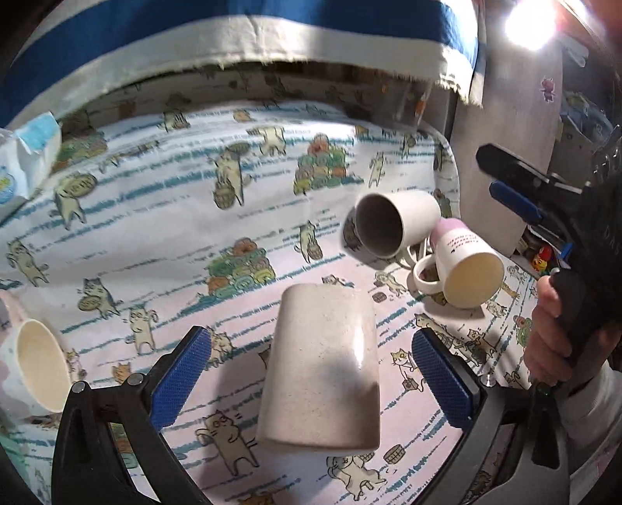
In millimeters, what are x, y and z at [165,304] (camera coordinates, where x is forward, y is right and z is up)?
(202, -142, -44)

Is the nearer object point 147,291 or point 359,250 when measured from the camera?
point 147,291

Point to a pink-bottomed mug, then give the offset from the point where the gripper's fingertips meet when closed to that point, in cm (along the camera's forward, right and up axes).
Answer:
(464, 268), offset (8.2, 16.4, 2.5)

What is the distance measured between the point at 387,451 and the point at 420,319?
0.136 m

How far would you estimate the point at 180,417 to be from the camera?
0.419 ft

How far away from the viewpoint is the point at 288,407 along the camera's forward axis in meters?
0.097

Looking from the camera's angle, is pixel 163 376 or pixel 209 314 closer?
pixel 163 376

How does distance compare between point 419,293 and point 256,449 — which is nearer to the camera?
point 256,449

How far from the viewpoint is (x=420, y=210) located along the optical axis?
0.917ft

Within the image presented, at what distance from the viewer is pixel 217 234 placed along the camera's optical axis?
202 mm

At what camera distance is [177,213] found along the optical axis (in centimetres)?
16.6

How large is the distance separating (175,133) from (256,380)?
0.222 metres

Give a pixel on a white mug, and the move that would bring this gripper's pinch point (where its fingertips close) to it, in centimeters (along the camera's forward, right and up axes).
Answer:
[393, 223], offset (19.6, 12.1, 8.6)

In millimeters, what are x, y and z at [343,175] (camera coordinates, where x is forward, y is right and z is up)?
(261, 40, 97)

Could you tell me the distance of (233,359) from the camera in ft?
0.584

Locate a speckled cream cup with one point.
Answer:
(323, 373)

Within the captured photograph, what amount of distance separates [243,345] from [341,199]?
7.84 inches

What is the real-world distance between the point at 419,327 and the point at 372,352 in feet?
0.383

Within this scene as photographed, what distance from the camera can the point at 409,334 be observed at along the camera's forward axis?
8.20 inches

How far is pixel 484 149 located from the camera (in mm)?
93
